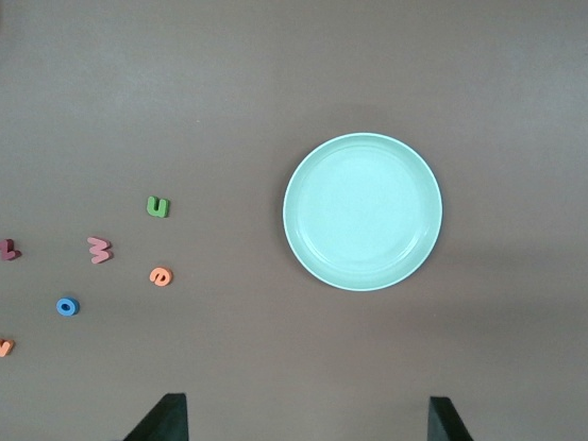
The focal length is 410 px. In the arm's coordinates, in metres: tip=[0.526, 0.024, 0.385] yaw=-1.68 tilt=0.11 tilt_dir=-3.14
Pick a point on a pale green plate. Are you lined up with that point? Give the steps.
Pale green plate: at (363, 210)
Spot straight below the gripper: (323, 237)
Gap right in the picture ~ 0.052 m
Gap up in the picture ~ 0.034 m
Picture right, in the arm's axes = (cos(yaw), sin(yaw)) = (cos(-1.68), sin(-1.68)) = (-0.109, -0.994)
Picture up, in the arm's axes = (-sin(yaw), cos(yaw)) = (0.994, -0.109)
Move = gap right * picture right + gap up * picture up = 0.052 * (-0.109, -0.994) + 0.034 * (0.994, -0.109) = (0.028, -0.055) m
Goal = tip + move = (0.526, 0.024) + (0.028, -0.055) = (0.554, -0.031) m
Length of the move = sqrt(0.028**2 + (-0.055)**2) = 0.062 m
Lined up (within 0.02 m)? 0.062 >= 0.02, so no
